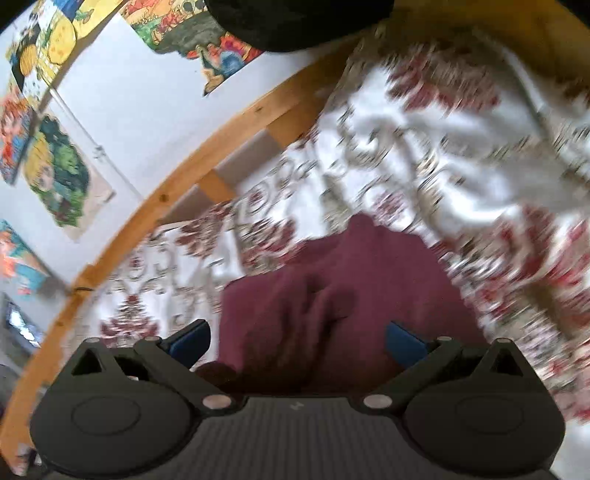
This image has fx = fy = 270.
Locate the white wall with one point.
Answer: [140, 126]
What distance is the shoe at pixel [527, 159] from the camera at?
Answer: Not visible
